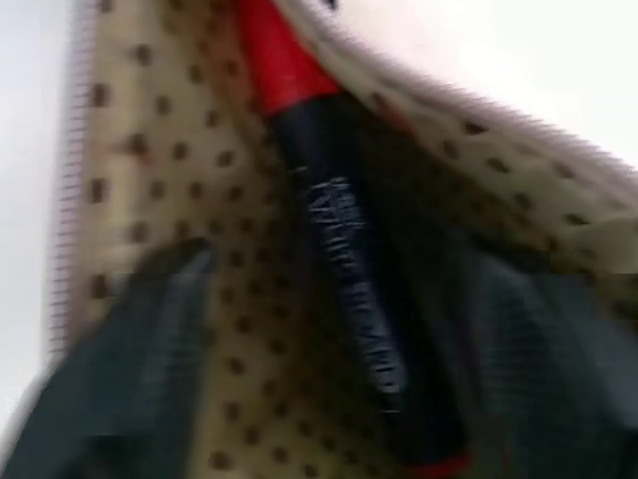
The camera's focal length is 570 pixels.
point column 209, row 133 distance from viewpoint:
10.7 cm.
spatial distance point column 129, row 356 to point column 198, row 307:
1.7 cm.
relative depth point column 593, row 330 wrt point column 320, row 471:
-4.5 cm.
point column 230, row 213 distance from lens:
10.8 cm.
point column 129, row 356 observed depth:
6.5 cm.
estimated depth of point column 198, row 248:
9.5 cm.
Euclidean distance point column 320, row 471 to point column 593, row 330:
6.4 cm.
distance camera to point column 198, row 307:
8.1 cm.
